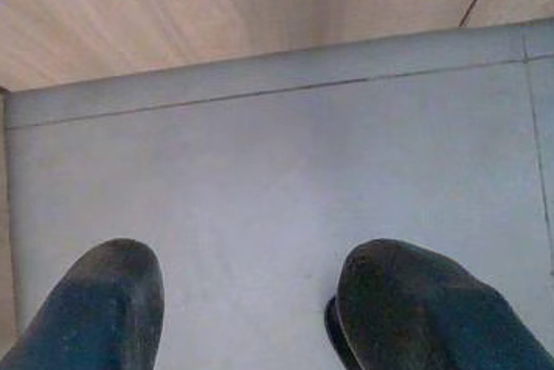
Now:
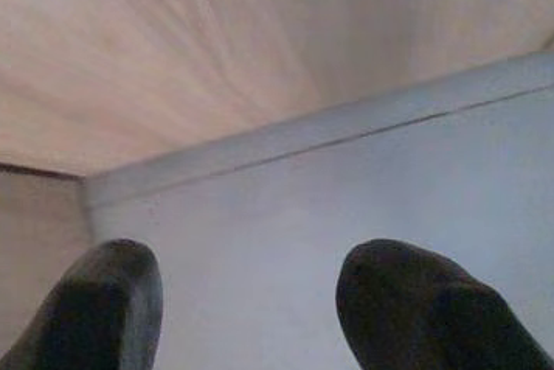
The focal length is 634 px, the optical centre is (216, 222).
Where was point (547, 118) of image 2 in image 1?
[458, 99]
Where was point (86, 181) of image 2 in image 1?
[10, 95]
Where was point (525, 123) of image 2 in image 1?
[438, 101]
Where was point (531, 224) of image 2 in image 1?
[430, 197]
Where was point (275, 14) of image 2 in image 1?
out of view
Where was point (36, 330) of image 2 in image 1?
on the gripper
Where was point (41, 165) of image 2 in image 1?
out of view
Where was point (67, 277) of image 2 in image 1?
on the gripper
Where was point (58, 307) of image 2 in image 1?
on the gripper
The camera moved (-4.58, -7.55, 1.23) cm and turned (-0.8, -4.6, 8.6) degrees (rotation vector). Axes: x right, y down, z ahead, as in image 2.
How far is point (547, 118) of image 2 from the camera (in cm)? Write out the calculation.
Same point in image 1: (458, 99)
Lens distortion: small
Corrected for the turn = (458, 99) rotated by (0.8, 4.6, -8.6) degrees = (496, 45)
Parallax in y = 45 - 118 = -73 px
Pixels from centre = 45 - 222 = -177 px
Depth = (focal length * move down - pixels from centre * move ahead) / parallax = (634 * (-7.55) - (-177) * 1.23) / (-73) = (-4786.7 - (-217.71)) / (-73) = -4568.99 / (-73) = 62.6 cm
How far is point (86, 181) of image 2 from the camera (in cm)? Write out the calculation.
Same point in image 1: (10, 95)
Lens distortion: small
Corrected for the turn = (10, 95) rotated by (0.8, 4.6, -8.6) degrees = (48, 117)
Parallax in y = 117 - 181 = -64 px
Pixels from centre = 117 - 222 = -105 px
Depth = (focal length * move down - pixels from centre * move ahead) / parallax = (634 * (-7.55) - (-105) * 1.23) / (-64) = (-4786.7 - (-129.15)) / (-64) = -4657.55 / (-64) = 72.8 cm
